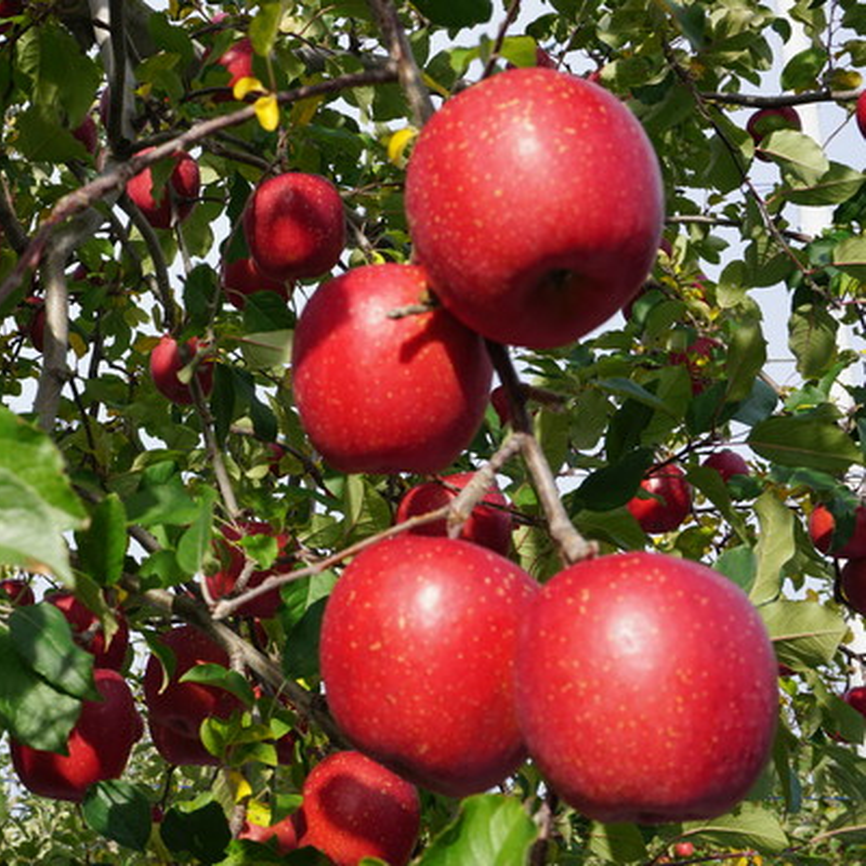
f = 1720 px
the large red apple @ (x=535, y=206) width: 87 mm
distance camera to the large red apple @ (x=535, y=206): 583 mm
